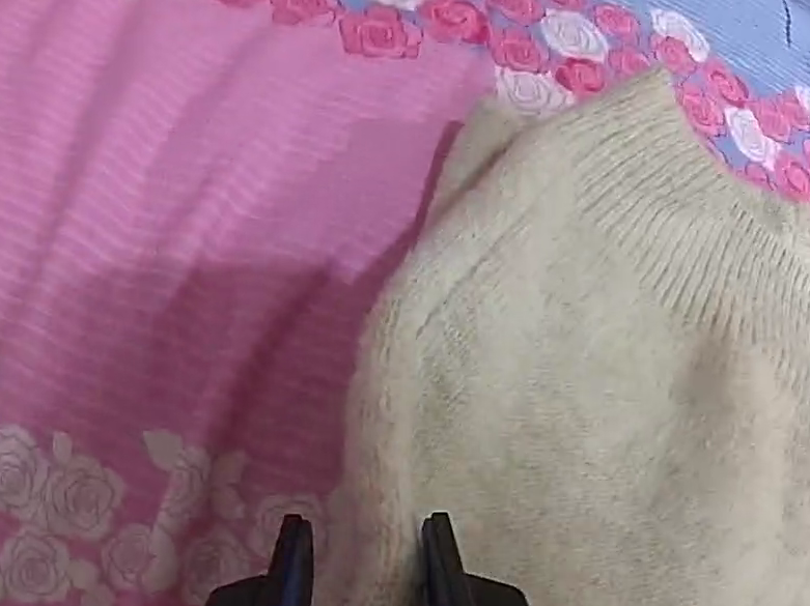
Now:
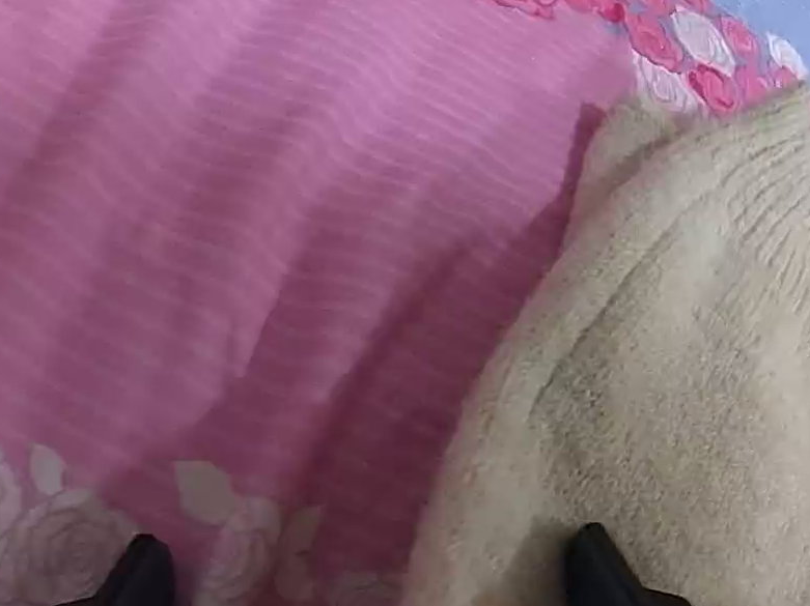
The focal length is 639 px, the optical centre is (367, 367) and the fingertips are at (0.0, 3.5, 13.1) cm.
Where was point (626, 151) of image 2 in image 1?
[478, 159]
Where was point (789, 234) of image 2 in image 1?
[639, 205]
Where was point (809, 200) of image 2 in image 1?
[666, 170]
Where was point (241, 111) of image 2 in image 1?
[168, 190]
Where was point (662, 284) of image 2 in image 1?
[509, 270]
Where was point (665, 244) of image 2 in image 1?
[511, 235]
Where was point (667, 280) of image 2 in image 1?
[514, 266]
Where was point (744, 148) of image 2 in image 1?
[595, 136]
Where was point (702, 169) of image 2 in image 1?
[550, 162]
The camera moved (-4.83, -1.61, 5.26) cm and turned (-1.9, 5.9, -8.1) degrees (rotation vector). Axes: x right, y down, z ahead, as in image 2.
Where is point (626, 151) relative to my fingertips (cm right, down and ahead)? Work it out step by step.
Same point in image 1: (478, 159)
Lens distortion: too large to triangulate
Depth by eye ≈ 16.6 cm
Right of the camera ≈ 7.5 cm
Down from the camera ≈ -6.2 cm
Offset = (right, down, depth) - fingertips = (7.5, -6.2, 16.6) - (0.0, 3.5, 13.1) = (7.5, -9.7, 3.5) cm
Would the fingertips close on that exact spot? no
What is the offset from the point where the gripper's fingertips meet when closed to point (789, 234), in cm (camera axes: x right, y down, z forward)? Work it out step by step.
Same point in image 1: (639, 205)
Lens distortion: too large to triangulate
Depth by eye ≈ 15.5 cm
Right of the camera ≈ 12.4 cm
Down from the camera ≈ -3.9 cm
Offset = (right, down, depth) - fingertips = (12.4, -3.9, 15.5) - (0.0, 3.5, 13.1) = (12.4, -7.4, 2.4) cm
Would the fingertips close on that exact spot? no
